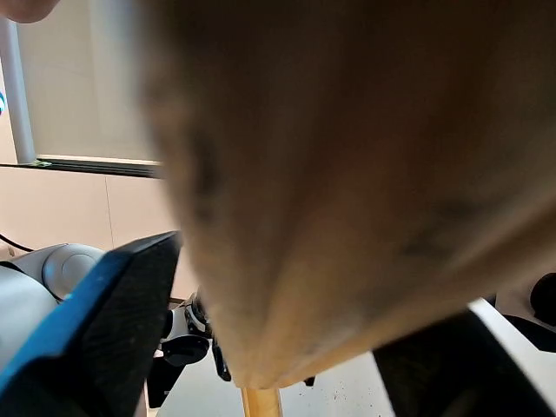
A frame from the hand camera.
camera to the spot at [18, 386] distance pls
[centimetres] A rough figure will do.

4 cm

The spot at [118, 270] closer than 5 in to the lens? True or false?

true

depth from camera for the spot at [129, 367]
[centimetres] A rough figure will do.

7 cm

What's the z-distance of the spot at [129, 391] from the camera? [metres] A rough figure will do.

0.07 m

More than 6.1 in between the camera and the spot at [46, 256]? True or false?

true

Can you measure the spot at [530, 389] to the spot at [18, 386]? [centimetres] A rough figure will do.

9 cm

